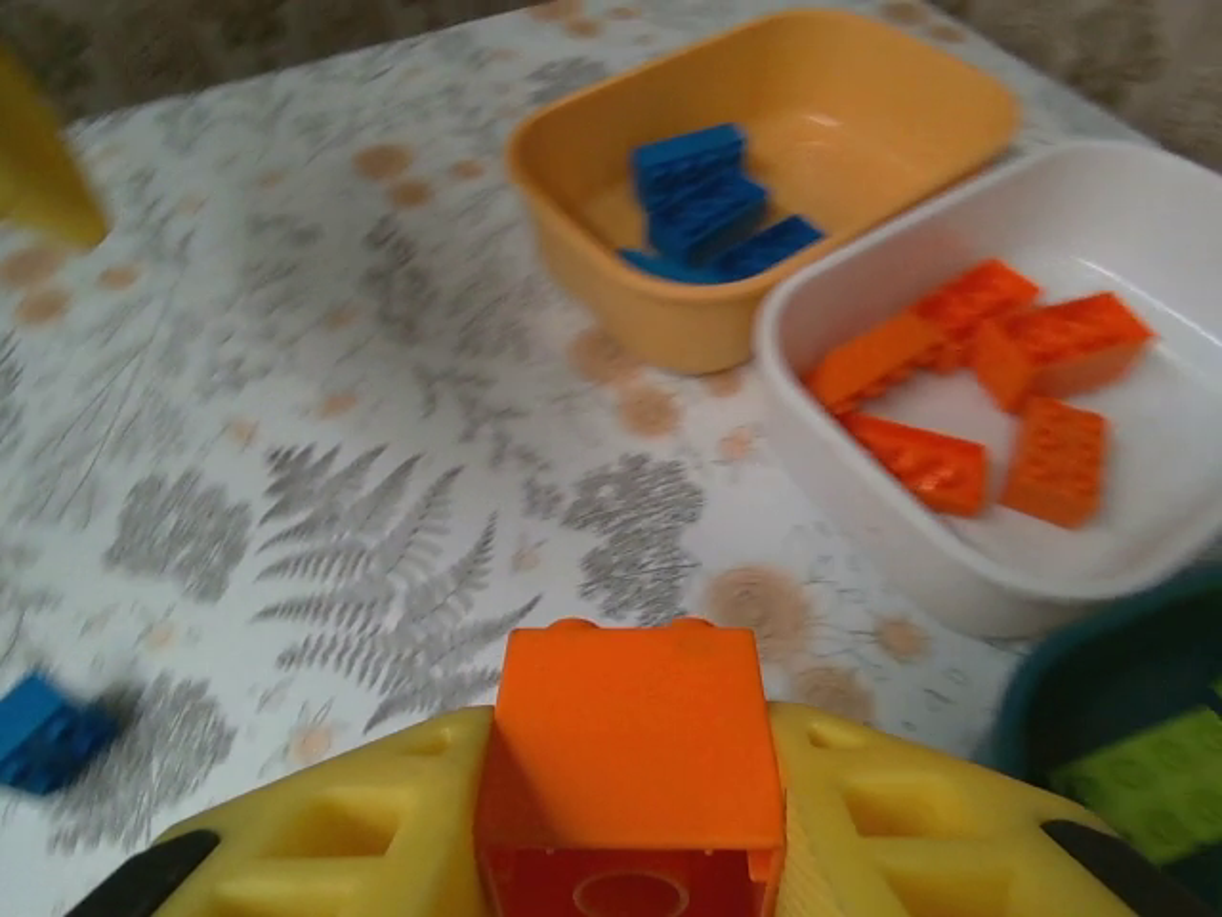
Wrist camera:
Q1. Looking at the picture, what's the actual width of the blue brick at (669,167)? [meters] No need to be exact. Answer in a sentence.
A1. The physical width of the blue brick at (669,167) comes out to 0.03 metres.

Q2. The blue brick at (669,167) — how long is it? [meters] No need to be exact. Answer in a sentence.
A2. The true length of the blue brick at (669,167), not its pixel size, is 0.06 metres.

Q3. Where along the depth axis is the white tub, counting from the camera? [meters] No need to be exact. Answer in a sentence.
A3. The distance between the camera and the white tub comes out to 0.36 metres.

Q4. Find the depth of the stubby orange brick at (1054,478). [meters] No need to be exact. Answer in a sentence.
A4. The stubby orange brick at (1054,478) lies at roughly 0.29 metres from the camera.

